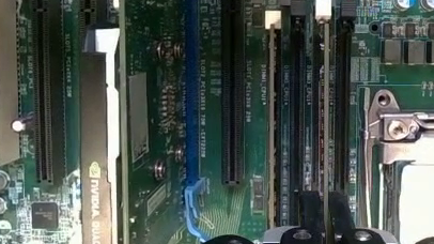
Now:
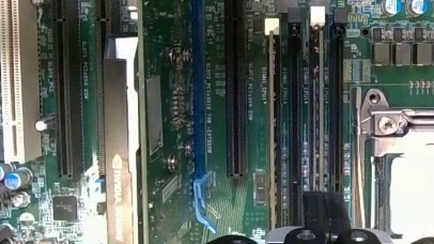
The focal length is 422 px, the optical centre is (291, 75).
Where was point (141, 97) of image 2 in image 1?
[123, 97]
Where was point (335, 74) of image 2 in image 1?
[341, 73]
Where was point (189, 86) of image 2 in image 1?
[181, 84]
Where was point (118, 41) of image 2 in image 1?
[98, 32]
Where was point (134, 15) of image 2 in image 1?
[115, 3]
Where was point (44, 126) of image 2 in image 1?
[22, 127]
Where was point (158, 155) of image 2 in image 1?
[143, 162]
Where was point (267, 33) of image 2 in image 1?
[268, 27]
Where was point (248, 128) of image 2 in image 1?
[245, 131]
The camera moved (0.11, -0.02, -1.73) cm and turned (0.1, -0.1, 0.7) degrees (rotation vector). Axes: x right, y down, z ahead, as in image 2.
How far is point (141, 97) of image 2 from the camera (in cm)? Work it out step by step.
Same point in image 1: (123, 97)
Lens distortion: small
Without the rotation = (123, 97) rotated by (-0.1, 0.1, -0.7) degrees = (124, 100)
Disparity in x = 124 - 141 = -17 px
Pixels from centre = 124 - 291 = -167 px
Depth = (focal length · move right - pixels from centre · move ahead) / disparity = (422 · 0.11 - (-167) · (-1.73)) / (-17) = (46.42 - 288.91) / (-17) = -242.49 / (-17) = 14.3 cm
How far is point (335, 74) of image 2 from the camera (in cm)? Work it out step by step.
Same point in image 1: (341, 73)
Lens distortion: small
Without the rotation = (341, 73) rotated by (-0.1, 0.1, -0.7) degrees = (342, 73)
Disparity in x = 342 - 335 = 7 px, too small to triangulate
Depth ≈ 20.3 cm
